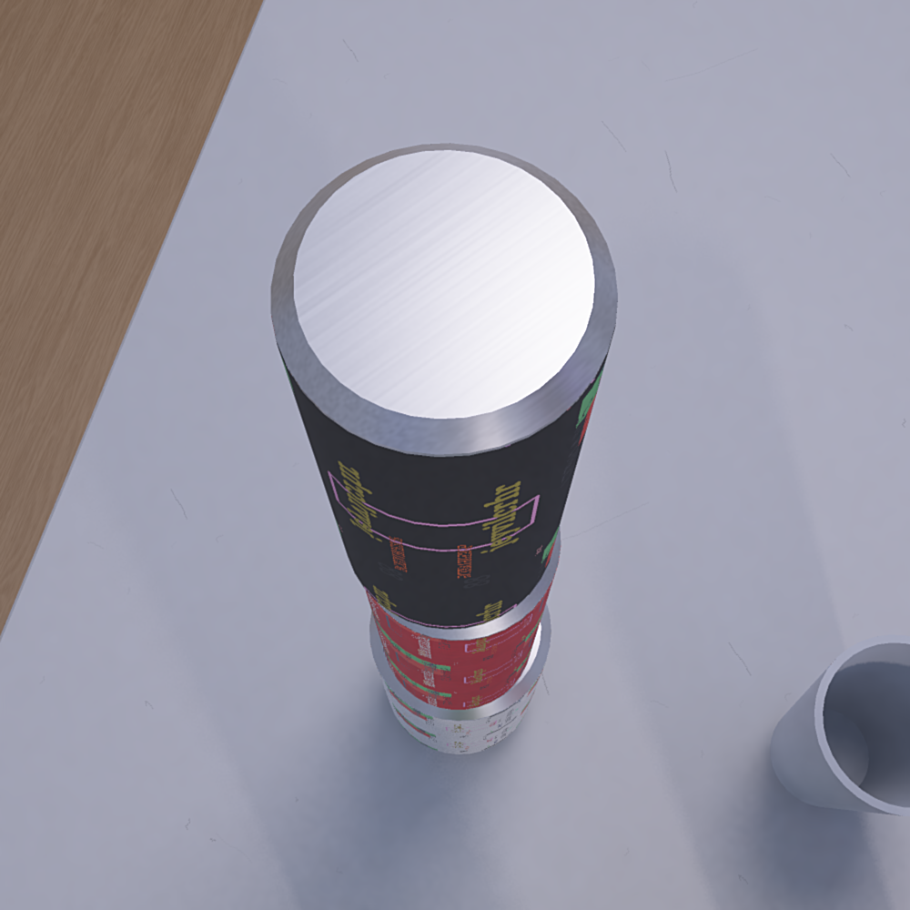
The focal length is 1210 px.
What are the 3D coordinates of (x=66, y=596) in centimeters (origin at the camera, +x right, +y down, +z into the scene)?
(-18.1, 6.6, 56.2)

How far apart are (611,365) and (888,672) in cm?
20.3

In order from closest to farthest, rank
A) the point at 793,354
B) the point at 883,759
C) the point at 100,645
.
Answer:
the point at 883,759
the point at 100,645
the point at 793,354

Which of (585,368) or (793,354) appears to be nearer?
(585,368)

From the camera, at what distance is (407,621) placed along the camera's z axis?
294mm

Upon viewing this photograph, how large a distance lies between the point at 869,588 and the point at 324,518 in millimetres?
258

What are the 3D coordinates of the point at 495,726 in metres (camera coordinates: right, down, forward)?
(0.016, 0.105, 0.465)

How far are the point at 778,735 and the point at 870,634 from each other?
74 millimetres

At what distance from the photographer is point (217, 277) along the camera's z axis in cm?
61.8

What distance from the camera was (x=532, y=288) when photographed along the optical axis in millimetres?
179

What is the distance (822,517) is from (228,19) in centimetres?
128.2

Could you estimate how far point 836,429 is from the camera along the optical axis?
0.59 metres

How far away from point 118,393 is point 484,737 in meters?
0.26

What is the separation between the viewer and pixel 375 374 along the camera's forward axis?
175 mm

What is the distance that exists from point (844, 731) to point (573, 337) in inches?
16.38

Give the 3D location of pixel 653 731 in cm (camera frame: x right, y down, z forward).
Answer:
(8.9, 12.4, 54.0)

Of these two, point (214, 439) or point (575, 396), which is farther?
point (214, 439)

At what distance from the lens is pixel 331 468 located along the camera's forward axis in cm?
20.7

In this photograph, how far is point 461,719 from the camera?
42.6 cm

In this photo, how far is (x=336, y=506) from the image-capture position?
9.33 inches

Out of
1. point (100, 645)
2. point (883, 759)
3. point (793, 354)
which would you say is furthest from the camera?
point (793, 354)

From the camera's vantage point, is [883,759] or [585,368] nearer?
[585,368]

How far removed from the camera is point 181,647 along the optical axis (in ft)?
1.82
